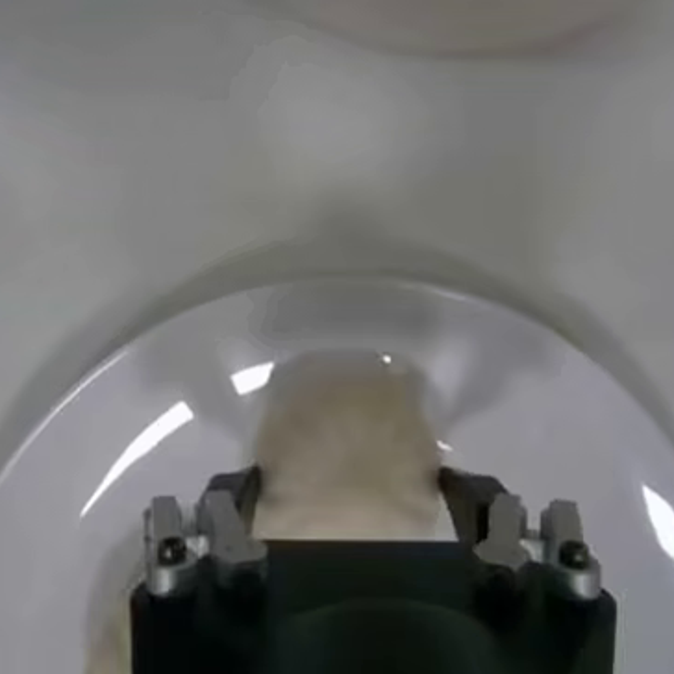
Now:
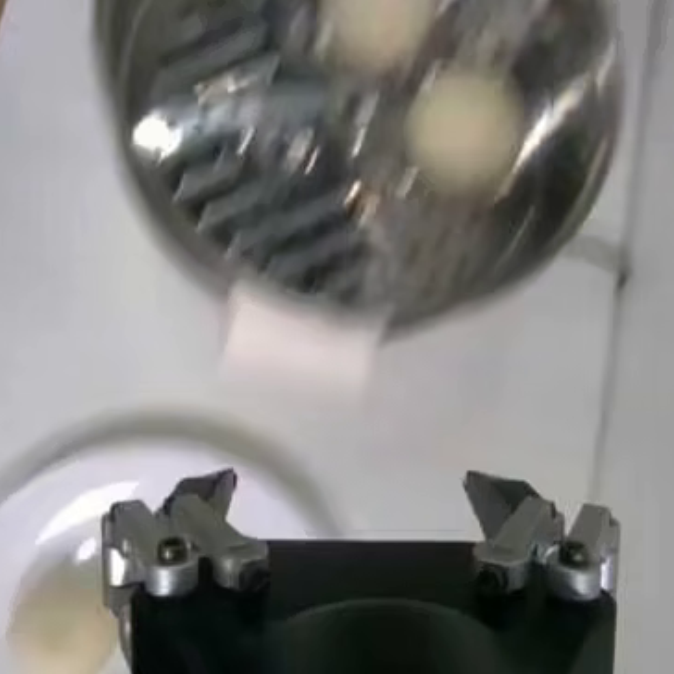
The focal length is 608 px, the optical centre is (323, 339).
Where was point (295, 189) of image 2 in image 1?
out of view
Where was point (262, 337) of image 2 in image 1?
out of view
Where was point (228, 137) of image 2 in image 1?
out of view
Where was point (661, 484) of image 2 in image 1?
out of view
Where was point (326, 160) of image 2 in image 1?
out of view
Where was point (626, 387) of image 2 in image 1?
out of view
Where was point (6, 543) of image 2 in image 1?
[44, 543]
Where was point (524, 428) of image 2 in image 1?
out of view
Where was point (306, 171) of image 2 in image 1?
out of view
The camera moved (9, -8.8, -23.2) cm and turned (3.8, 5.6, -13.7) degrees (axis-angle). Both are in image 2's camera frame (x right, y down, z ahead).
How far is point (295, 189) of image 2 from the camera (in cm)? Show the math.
Match in image 1: out of view, so can't triangulate
Depth ≈ 37.8 cm
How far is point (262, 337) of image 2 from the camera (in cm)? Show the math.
Match in image 1: out of view, so can't triangulate
Depth ≈ 31.2 cm
